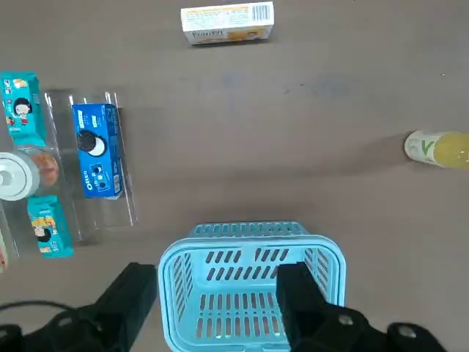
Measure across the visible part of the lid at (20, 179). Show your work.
True span ≈ 7.6 cm
Edges: (20, 151), (20, 199)
Span in the image = 199 - 151 = 48 px
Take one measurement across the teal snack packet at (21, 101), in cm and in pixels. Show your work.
True span ≈ 11.9 cm
Edges: (17, 71), (28, 144)
Span in the image = √((28 - 17)² + (144 - 71)²) = 74 px
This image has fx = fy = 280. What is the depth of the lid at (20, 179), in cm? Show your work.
Depth = focal length · true span / span in the image = 280 · 7.6 / 48 = 44.3 cm
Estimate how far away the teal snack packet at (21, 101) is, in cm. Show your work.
Depth = focal length · true span / span in the image = 280 · 11.9 / 74 = 45.0 cm
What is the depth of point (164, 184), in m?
0.628
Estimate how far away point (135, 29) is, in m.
0.562
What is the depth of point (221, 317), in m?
0.587
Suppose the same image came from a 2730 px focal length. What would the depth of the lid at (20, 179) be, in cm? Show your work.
Depth = focal length · true span / span in the image = 2730 · 7.6 / 48 = 432.2 cm
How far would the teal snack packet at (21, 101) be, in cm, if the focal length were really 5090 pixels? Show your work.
Depth = focal length · true span / span in the image = 5090 · 11.9 / 74 = 818.5 cm
